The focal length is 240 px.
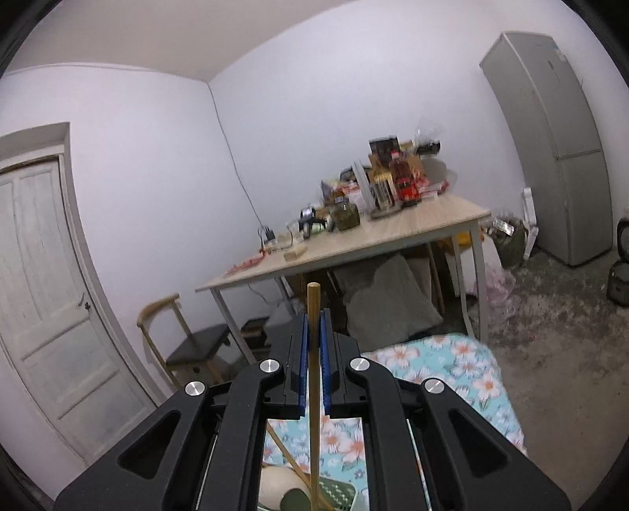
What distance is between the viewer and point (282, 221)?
228.3cm

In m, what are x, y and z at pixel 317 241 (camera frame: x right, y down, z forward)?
(0.027, -0.085, 1.088)

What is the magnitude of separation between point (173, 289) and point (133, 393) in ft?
2.65

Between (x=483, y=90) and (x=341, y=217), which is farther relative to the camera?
(x=483, y=90)

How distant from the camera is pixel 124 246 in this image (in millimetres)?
1145

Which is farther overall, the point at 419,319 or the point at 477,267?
the point at 419,319

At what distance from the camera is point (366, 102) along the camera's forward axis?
166.1 cm

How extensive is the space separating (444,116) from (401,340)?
1709 mm

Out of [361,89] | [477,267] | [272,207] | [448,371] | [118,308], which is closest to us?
[448,371]

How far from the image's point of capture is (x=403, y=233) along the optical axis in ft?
2.16

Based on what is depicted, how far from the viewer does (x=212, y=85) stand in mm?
2082

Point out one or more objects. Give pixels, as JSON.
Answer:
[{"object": "chopstick", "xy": [313, 393]}]

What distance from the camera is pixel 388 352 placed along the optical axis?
49.6 cm

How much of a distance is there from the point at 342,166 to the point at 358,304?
1.24m

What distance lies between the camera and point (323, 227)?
4.333 ft

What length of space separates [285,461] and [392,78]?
2321mm

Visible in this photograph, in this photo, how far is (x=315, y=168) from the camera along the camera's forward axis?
6.578 feet

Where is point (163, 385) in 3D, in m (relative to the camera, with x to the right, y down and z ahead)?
(-0.906, 0.770, 1.131)
